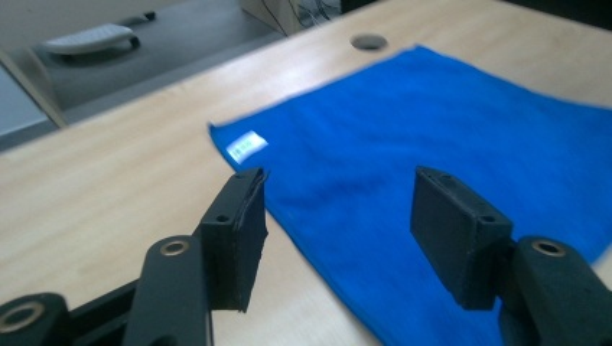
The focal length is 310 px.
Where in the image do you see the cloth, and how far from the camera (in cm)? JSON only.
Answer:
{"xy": [446, 123], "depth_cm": 30.4}

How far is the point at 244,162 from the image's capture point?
11.13 inches

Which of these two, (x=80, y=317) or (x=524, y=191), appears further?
(x=524, y=191)

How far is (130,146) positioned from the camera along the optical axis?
30.5 centimetres

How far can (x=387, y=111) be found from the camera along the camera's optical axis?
320 millimetres

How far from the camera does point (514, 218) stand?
231mm

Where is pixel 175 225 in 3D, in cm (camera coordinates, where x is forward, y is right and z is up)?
(24.2, -10.2, -4.1)

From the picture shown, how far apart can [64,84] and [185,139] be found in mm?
1570

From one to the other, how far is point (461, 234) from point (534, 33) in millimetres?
482

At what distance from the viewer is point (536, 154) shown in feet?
0.891

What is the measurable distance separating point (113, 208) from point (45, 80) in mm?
1565

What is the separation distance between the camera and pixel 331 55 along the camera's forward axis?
0.402 m

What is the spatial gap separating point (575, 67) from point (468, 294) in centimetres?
42.6

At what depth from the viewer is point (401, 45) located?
0.411m

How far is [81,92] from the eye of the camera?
139.7 centimetres

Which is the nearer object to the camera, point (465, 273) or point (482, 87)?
point (465, 273)

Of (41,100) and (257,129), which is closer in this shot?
(257,129)

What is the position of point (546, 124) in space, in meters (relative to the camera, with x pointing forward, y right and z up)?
(0.297, 0.229, 0.046)
